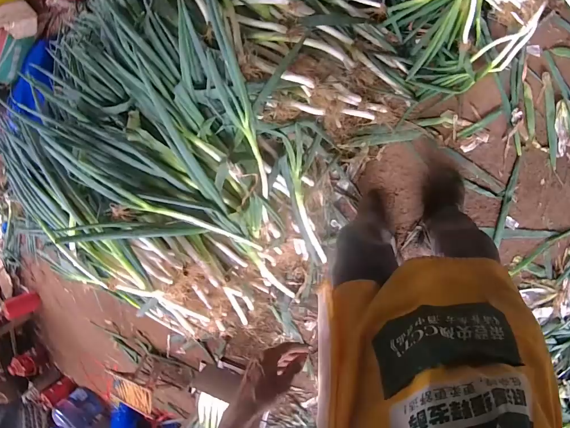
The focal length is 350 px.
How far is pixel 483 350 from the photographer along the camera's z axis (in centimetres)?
39.6

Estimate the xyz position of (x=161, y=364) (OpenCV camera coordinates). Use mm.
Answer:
(-678, 834, 1713)

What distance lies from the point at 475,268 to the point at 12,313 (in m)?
2.784

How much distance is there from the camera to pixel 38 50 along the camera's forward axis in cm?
134.1

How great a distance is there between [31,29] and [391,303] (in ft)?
6.380

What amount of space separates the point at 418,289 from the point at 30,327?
273.2 cm

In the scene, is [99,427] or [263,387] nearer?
[263,387]

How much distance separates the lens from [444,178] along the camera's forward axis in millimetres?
1108

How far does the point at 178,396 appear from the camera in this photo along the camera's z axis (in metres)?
1.799

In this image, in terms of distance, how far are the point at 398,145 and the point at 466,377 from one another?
90.0cm

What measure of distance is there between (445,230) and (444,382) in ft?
1.848

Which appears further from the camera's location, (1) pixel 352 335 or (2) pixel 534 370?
(1) pixel 352 335

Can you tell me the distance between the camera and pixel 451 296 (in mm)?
530

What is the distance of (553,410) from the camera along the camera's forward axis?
312 mm

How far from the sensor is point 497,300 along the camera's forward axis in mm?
495

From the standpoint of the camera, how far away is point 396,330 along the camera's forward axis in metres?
0.513

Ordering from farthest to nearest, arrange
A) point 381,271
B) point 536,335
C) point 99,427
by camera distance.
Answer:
point 99,427 > point 381,271 > point 536,335

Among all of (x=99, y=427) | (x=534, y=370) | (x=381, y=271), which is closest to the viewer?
(x=534, y=370)

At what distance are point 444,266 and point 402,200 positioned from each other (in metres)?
0.601

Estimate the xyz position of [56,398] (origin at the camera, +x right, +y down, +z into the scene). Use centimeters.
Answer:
(-166.2, 136.4, 187.5)

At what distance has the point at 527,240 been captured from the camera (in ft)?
3.408

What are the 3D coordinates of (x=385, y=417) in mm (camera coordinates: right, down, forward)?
(124, 263, 379)
